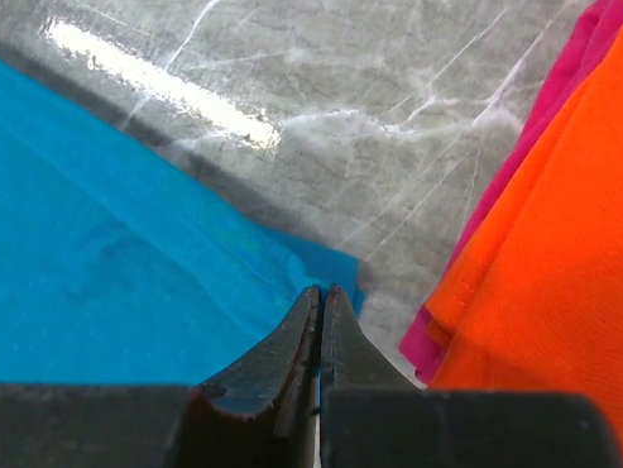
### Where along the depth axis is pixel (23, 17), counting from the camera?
22.8 cm.

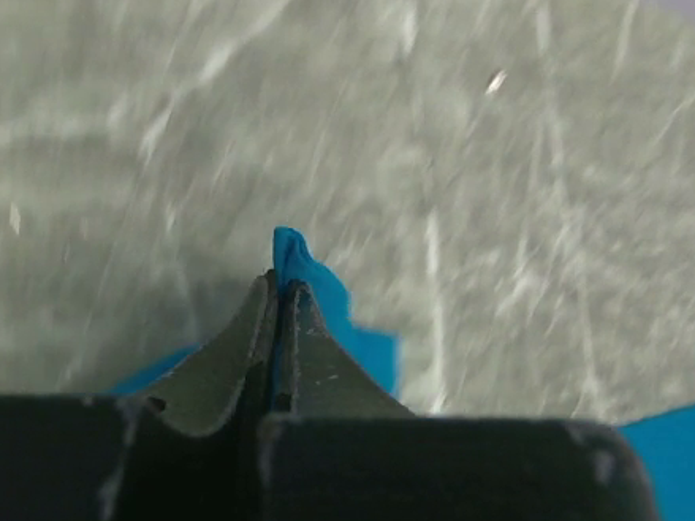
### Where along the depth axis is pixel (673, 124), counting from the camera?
42.3 cm.

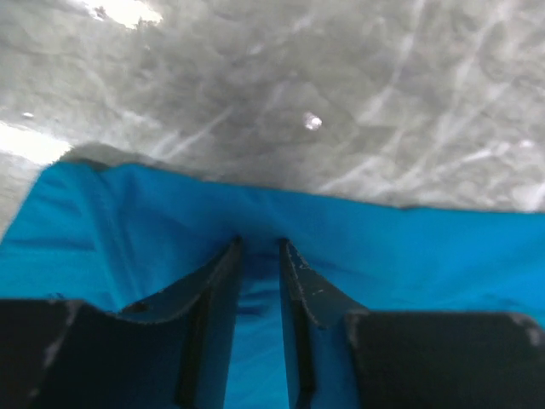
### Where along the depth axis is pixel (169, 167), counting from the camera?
13.1 cm.

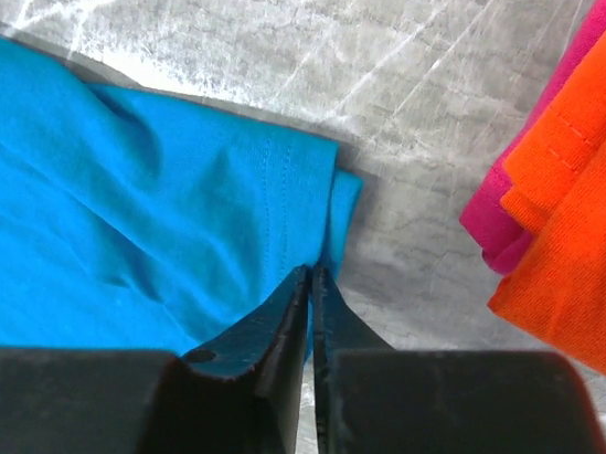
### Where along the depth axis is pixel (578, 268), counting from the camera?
9.2 cm.

